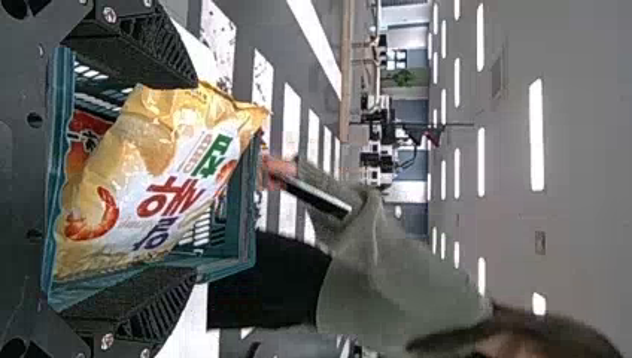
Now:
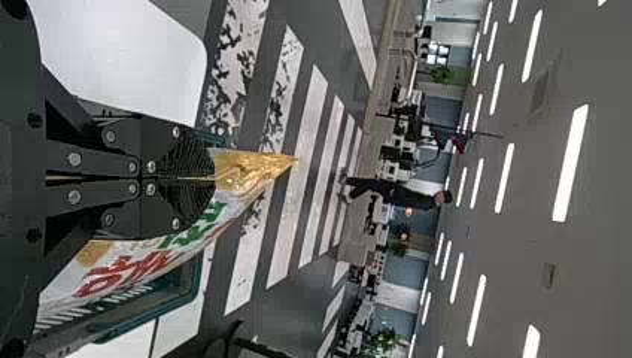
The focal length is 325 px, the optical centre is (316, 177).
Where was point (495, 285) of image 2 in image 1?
[494, 264]
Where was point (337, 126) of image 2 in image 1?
[316, 139]
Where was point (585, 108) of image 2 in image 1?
[538, 82]
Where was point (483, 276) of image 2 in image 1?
[481, 260]
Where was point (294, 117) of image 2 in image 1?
[275, 135]
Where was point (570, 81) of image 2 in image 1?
[520, 62]
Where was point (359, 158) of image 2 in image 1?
[342, 168]
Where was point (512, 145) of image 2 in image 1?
[482, 130]
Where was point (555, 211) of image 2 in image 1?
[533, 182]
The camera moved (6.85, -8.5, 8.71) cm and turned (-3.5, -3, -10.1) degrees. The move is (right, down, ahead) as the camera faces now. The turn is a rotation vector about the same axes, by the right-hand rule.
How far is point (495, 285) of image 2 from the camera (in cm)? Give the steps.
Match in image 1: (494, 264)
Lens distortion: small
Without the rotation = (494, 264) rotated by (3.5, 3, 10.1) degrees = (497, 277)
Disparity in y = 277 − 285 = -8 px, too small to triangulate
Estimated depth ≈ 500.7 cm
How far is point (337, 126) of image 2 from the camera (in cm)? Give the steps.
Match in image 1: (316, 139)
Lens distortion: small
Without the rotation = (316, 139) rotated by (3.5, 3, 10.1) degrees = (342, 121)
Disparity in x = 342 − 337 = 5 px, too small to triangulate
Estimated depth ≈ 444.1 cm
